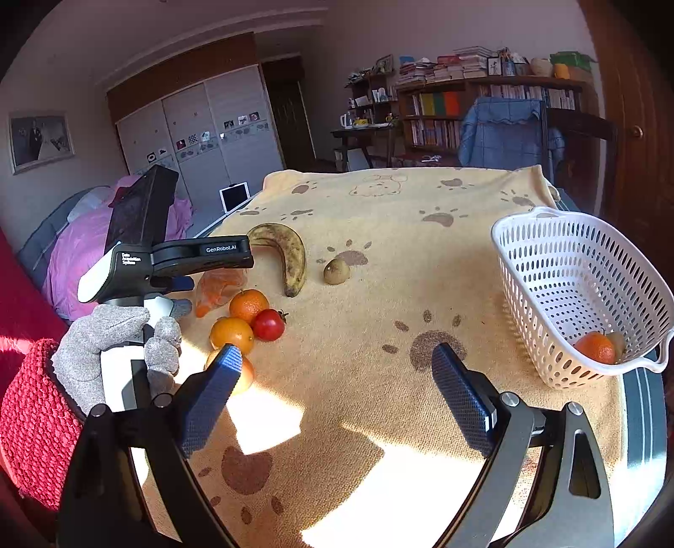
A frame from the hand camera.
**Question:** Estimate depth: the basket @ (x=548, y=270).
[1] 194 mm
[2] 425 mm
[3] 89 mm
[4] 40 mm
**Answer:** [1] 194 mm

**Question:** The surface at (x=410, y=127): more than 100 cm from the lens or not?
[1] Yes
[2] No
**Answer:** [1] Yes

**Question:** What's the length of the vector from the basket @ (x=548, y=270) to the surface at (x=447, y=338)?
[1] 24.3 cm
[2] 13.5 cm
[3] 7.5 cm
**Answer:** [2] 13.5 cm

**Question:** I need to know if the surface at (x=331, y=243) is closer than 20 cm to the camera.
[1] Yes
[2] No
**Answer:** [2] No

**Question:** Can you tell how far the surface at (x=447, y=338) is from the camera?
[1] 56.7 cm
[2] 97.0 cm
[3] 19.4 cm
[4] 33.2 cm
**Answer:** [3] 19.4 cm

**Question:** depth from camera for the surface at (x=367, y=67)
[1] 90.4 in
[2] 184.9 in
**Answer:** [1] 90.4 in

